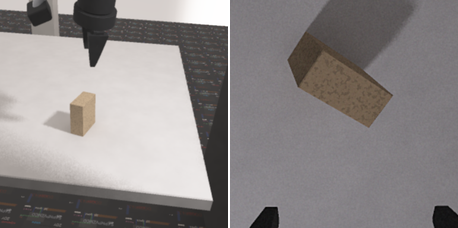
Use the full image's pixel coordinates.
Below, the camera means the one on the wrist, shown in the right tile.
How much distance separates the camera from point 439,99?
0.346 metres

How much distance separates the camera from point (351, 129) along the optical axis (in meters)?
0.330

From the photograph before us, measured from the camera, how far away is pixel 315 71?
8.06 inches

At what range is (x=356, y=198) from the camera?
37.5 centimetres

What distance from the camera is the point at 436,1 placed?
295 millimetres
